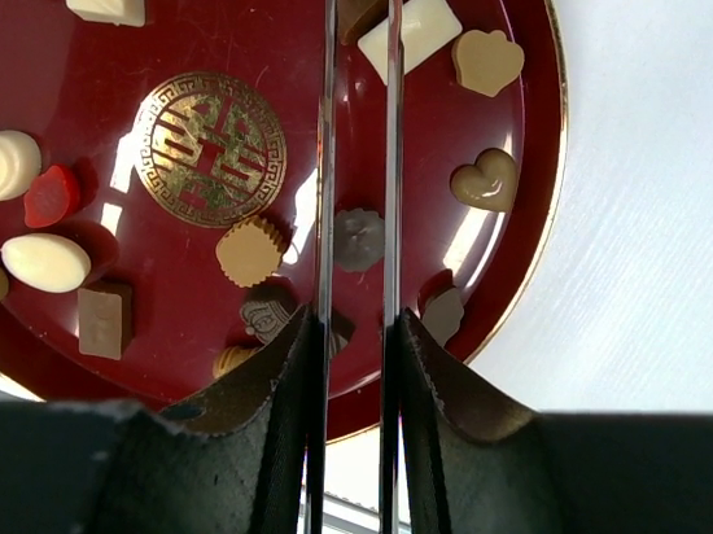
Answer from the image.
What's the as-the-crow-flies distance from the spot at column 371, row 105 to the spot at column 340, row 452? (in mm)
192
Depth to the spot at column 371, row 105, please. (in mm)
217
how far between the spot at column 545, row 183 and the spot at column 456, row 178
(in mm)
37
How do the spot at column 376, row 525 and the spot at column 545, row 183 compare, which is closer to the camera?
spot at column 545, row 183
What's the depth of the spot at column 340, row 452 in this frame? (in mm)
292
